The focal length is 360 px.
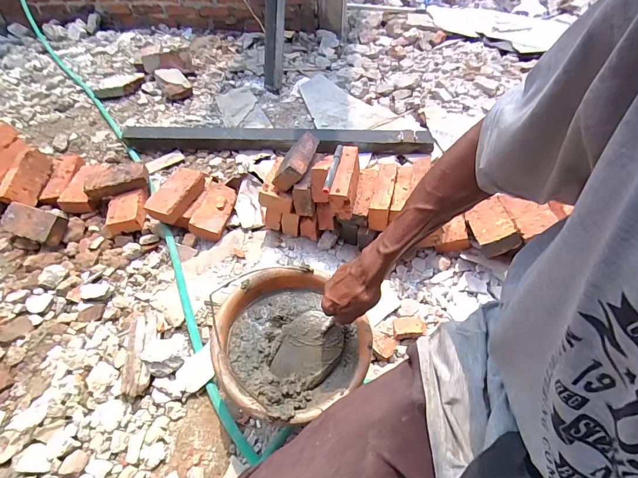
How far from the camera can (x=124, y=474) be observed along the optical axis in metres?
0.595

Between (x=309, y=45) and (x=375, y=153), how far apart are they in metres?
1.017

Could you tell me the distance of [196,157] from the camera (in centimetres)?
117.8

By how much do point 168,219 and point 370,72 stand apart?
44.61 inches

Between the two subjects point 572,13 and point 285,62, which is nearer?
point 285,62

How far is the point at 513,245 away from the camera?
77.5 centimetres

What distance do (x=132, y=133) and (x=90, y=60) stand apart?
90.9 centimetres

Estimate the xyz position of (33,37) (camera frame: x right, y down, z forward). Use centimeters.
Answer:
(-157.9, -111.7, 198.5)

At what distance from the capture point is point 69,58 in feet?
5.788

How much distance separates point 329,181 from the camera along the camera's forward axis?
0.746 m

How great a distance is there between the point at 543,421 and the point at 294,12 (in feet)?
6.788

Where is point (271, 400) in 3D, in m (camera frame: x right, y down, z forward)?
(-0.070, 0.240, 0.528)

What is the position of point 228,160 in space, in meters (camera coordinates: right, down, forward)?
(-0.296, -0.258, 1.167)

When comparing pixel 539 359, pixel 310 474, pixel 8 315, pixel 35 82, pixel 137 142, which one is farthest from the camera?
pixel 35 82

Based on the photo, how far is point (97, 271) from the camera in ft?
2.894

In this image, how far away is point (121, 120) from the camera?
1.396 metres

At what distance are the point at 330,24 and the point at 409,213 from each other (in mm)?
1956

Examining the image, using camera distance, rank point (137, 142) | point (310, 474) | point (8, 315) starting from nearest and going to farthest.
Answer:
point (310, 474) → point (8, 315) → point (137, 142)

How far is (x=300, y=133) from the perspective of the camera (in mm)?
1174

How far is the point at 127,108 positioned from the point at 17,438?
4.045ft

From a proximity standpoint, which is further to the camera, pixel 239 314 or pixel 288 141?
pixel 288 141

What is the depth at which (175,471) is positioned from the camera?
0.589 metres
